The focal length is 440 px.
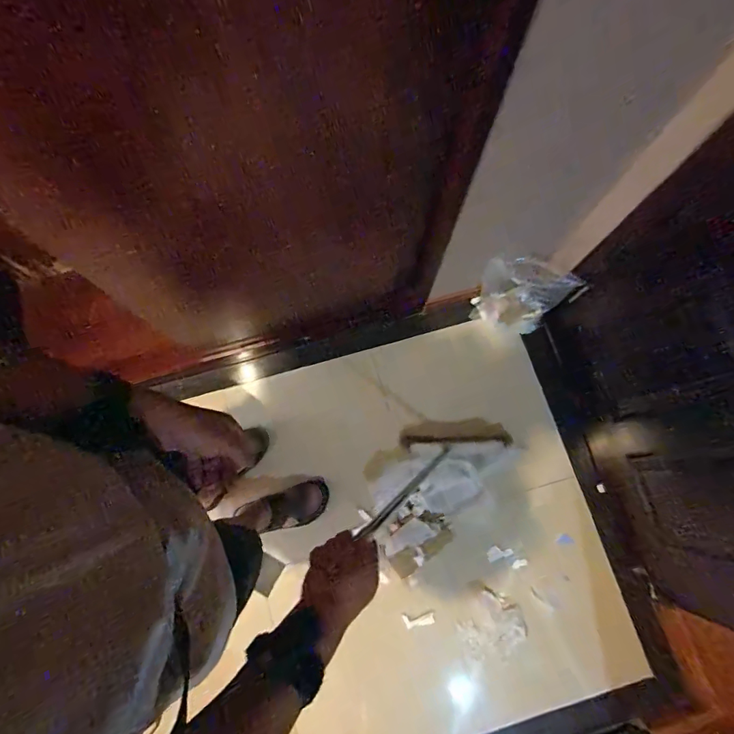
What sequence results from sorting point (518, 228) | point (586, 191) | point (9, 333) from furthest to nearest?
point (518, 228) → point (586, 191) → point (9, 333)

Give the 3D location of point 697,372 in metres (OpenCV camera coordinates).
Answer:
(0.806, 0.012, 1.068)

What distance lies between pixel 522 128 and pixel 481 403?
76.8cm

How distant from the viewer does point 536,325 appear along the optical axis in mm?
1332

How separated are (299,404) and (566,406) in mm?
829

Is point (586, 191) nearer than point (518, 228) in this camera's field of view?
Yes

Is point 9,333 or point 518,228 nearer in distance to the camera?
point 9,333

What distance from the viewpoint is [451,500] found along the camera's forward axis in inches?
49.80

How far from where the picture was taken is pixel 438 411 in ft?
4.643

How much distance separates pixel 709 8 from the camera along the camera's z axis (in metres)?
0.696

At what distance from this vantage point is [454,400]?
4.646 feet

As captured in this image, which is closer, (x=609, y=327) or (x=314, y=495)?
(x=609, y=327)

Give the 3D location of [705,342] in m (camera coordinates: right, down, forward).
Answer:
(0.819, -0.060, 1.059)

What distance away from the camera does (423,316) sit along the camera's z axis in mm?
1493

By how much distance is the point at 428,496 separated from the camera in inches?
50.04

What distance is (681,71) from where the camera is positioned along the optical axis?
0.783 meters

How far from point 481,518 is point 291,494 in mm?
577

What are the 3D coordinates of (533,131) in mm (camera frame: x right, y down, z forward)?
(368, -519, 965)

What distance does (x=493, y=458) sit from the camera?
1325 millimetres

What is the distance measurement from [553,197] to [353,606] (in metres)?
1.010

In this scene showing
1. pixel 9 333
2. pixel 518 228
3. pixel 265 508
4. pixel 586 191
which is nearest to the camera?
pixel 9 333

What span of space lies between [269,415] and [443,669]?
2.928ft

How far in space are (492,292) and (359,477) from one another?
27.68 inches
